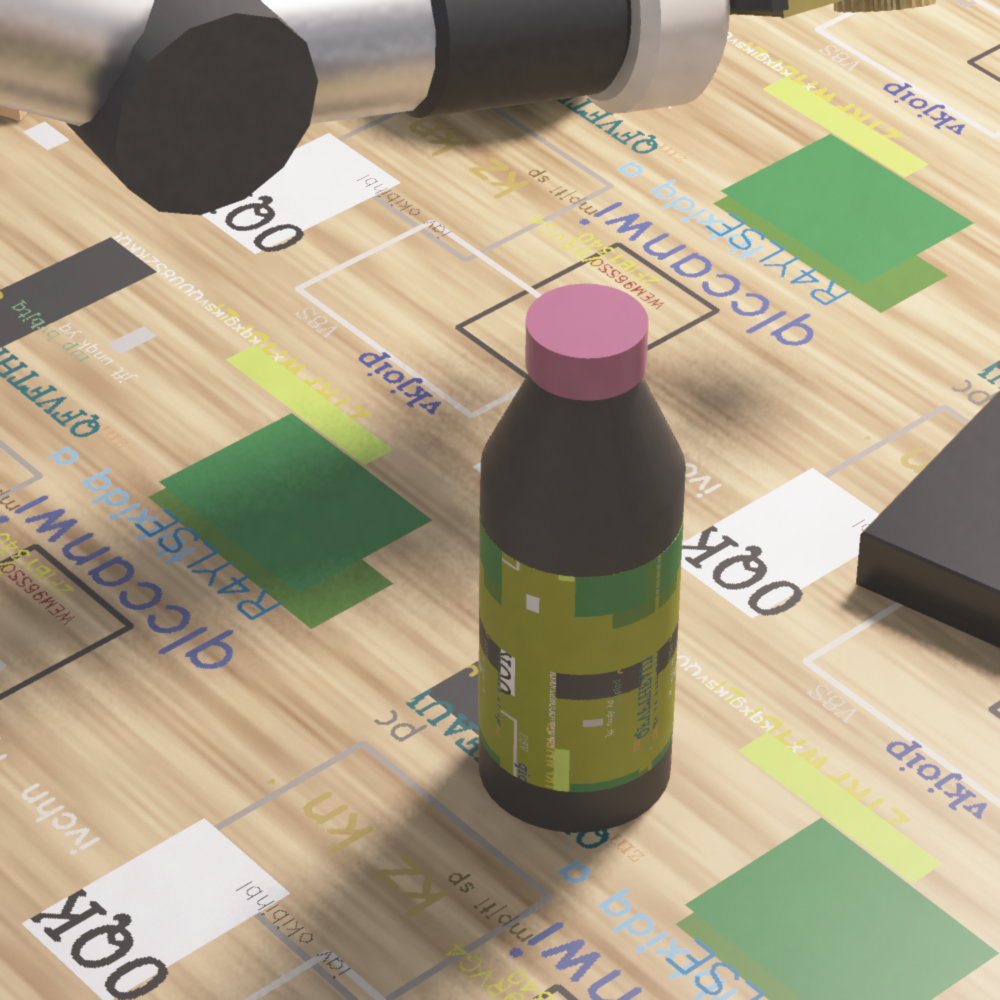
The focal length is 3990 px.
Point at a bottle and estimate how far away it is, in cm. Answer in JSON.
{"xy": [580, 573], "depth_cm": 99.0}
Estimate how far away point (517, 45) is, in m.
1.066
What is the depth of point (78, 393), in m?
1.188
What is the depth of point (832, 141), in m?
1.292
